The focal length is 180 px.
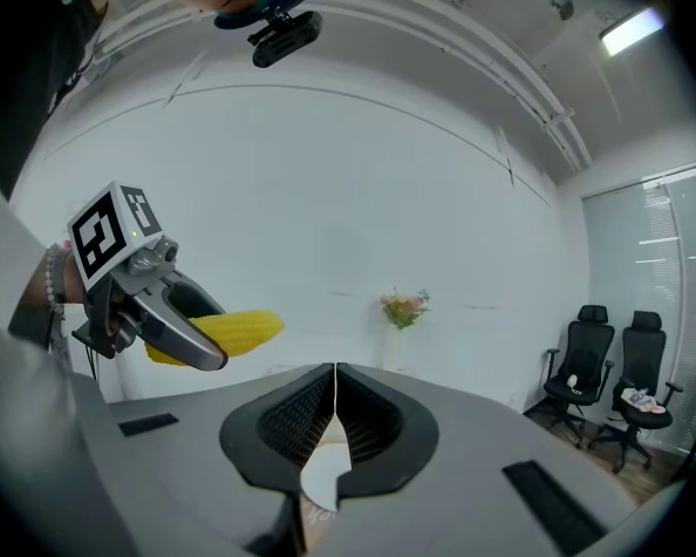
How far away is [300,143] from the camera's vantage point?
623 millimetres

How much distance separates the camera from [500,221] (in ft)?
2.790

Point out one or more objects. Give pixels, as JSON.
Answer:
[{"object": "yellow cob", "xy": [244, 325]}]

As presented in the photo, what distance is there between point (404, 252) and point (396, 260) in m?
0.053

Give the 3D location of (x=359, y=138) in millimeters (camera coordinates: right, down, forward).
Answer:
(55, -637, 675)

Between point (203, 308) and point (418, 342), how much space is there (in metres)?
0.797

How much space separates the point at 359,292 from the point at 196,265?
657 millimetres

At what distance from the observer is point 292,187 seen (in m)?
0.627

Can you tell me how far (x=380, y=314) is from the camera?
709mm

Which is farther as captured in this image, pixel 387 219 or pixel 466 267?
pixel 466 267

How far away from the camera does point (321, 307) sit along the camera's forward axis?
2.176 feet

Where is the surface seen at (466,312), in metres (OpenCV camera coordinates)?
(0.607, 0.176, 0.799)

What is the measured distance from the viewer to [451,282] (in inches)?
30.55

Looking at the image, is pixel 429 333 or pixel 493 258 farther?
pixel 493 258

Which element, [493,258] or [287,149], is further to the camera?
[493,258]

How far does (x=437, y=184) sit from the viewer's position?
2.481 ft

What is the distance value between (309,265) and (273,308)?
0.704ft

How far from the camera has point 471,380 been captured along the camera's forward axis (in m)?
0.825
